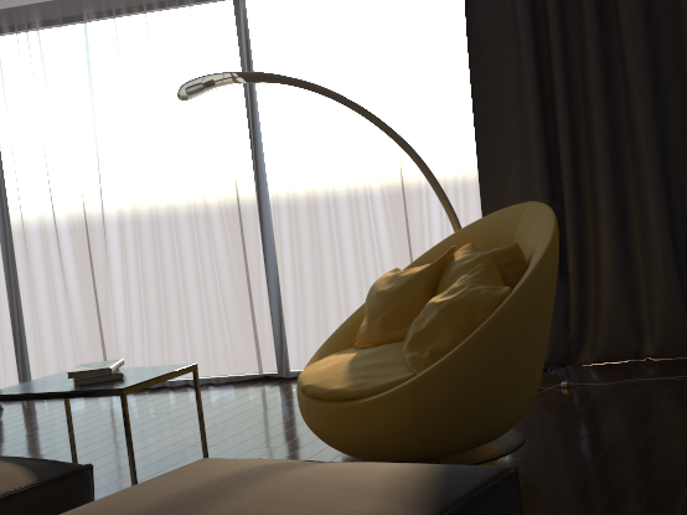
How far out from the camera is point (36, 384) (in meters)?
4.05

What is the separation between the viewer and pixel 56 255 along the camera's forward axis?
7.56 m

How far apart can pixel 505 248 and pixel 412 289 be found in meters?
0.49

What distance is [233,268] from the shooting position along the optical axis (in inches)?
281

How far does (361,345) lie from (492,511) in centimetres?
240

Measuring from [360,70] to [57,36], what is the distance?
210cm

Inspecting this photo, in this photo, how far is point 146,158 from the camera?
7.29 meters

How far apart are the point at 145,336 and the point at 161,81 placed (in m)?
1.67

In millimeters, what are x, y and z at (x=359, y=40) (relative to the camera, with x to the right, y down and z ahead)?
(100, -1338, 6751)

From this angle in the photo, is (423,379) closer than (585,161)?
Yes

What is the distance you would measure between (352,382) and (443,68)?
2.91m

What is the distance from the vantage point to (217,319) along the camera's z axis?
7214mm

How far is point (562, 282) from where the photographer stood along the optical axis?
621cm

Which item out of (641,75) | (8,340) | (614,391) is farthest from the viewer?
(8,340)

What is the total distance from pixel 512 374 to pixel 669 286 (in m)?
2.23

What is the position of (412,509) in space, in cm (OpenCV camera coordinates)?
(15, 56, 242)

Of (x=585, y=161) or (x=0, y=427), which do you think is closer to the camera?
(x=585, y=161)

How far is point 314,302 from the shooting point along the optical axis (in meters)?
6.99

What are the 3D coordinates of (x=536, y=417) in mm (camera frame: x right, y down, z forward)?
(895, 745, 5015)

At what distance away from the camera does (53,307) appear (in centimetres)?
758

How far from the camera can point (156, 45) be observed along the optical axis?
23.4 ft

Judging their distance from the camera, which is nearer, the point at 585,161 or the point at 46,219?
the point at 585,161

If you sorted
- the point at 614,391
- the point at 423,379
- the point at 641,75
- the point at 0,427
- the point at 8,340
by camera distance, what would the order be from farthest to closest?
the point at 8,340 > the point at 0,427 > the point at 641,75 > the point at 614,391 > the point at 423,379
